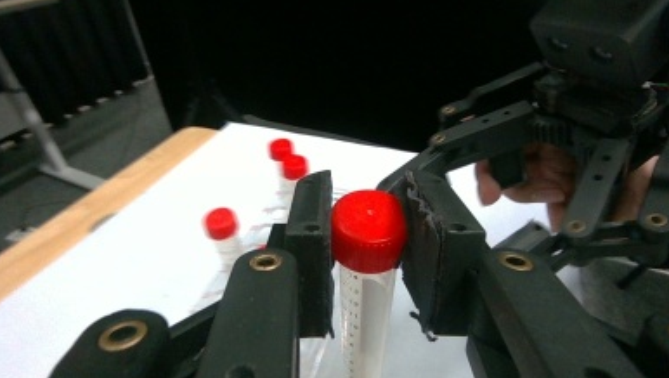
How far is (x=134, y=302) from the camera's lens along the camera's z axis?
0.35m

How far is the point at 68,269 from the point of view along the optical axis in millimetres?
383

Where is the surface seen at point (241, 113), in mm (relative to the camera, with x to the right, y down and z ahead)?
(-357, -290, 1447)

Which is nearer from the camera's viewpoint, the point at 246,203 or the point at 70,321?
the point at 70,321

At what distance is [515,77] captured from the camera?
195 millimetres

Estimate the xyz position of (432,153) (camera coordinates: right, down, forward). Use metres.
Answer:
(0.049, -0.018, 0.190)

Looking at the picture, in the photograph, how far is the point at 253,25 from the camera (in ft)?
3.82

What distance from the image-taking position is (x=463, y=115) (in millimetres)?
201

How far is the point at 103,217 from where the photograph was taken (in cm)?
47.7

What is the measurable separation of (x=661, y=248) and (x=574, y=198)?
1.18 inches

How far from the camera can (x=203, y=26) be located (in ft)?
4.20

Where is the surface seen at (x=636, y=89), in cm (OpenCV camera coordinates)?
(12.3, -4.1, 15.3)

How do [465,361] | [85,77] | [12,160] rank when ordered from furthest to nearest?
[85,77] > [12,160] > [465,361]

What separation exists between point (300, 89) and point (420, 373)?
103.3 centimetres

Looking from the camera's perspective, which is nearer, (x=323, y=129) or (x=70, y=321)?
(x=70, y=321)

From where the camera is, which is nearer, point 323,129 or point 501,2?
point 501,2

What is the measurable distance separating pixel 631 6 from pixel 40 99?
7.907 feet

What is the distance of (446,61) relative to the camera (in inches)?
34.46

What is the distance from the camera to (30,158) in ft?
5.73

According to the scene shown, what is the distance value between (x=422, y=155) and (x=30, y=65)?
7.582 feet

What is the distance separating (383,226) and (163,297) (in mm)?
331

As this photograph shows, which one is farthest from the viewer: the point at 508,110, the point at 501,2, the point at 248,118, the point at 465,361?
the point at 248,118

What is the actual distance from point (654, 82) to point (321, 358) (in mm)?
269
